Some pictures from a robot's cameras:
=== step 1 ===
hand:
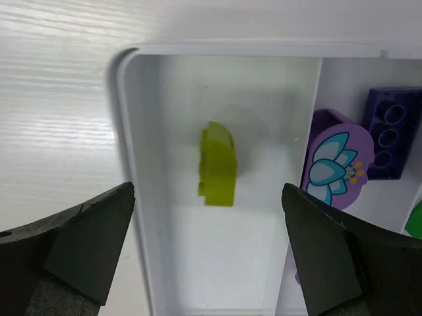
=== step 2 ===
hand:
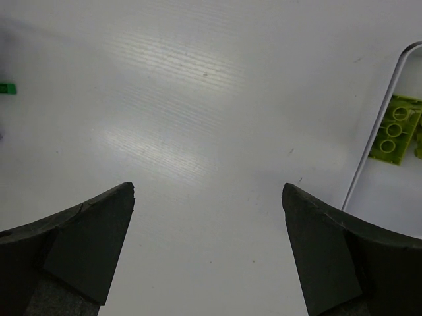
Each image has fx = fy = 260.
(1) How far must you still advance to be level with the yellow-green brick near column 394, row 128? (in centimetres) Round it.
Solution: 10 centimeters.
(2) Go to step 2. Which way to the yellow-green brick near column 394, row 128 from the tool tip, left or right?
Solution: Right.
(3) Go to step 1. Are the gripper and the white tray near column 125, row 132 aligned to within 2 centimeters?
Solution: No.
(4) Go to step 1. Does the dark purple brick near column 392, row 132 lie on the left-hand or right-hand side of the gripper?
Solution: Right.
